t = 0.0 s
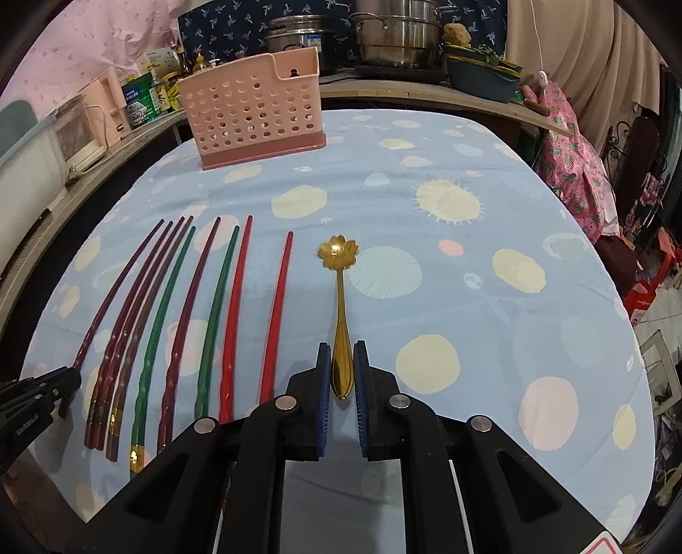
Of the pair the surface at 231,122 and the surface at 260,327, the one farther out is the surface at 231,122.
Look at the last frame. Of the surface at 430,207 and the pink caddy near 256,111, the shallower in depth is the surface at 430,207.
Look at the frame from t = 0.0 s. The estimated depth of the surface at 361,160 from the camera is 28.2 centimetres.
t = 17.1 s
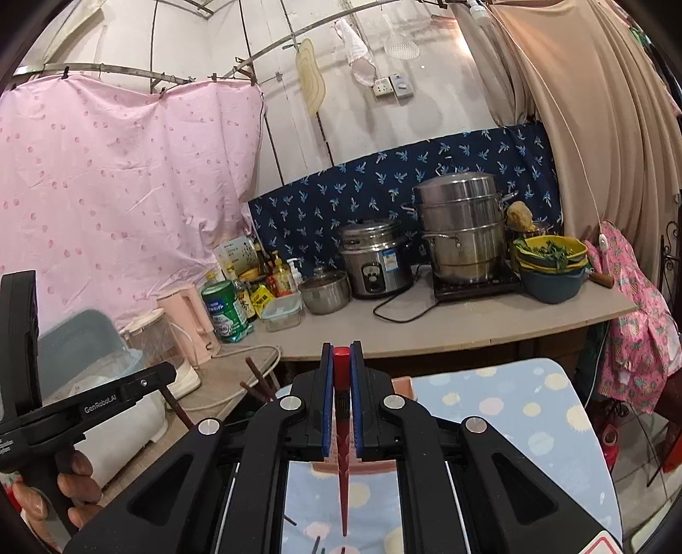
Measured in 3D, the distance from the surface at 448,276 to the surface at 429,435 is 78.1 centimetres.
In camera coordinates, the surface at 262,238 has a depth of 132.3 centimetres.
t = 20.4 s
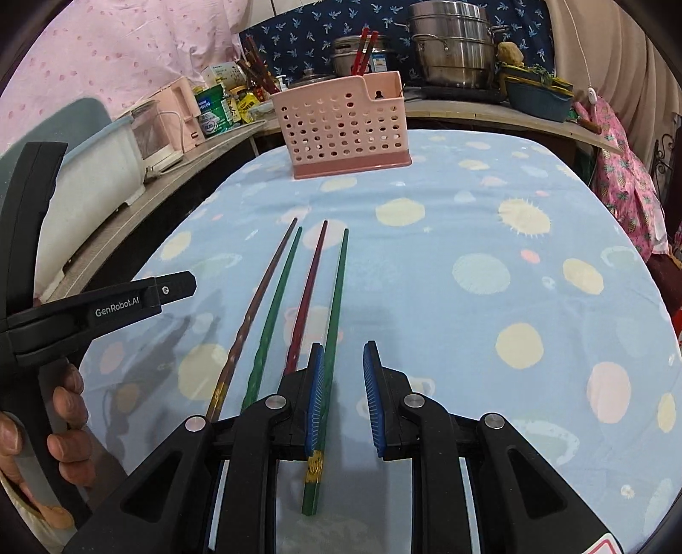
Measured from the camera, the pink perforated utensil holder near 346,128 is 32.3 centimetres away.
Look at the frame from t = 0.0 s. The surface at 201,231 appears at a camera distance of 22.4 centimetres.
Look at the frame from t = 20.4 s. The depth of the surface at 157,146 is 58.2 centimetres.
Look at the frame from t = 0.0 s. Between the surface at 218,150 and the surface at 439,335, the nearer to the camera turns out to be the surface at 439,335.
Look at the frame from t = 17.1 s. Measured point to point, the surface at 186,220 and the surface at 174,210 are 8.2 centimetres apart.
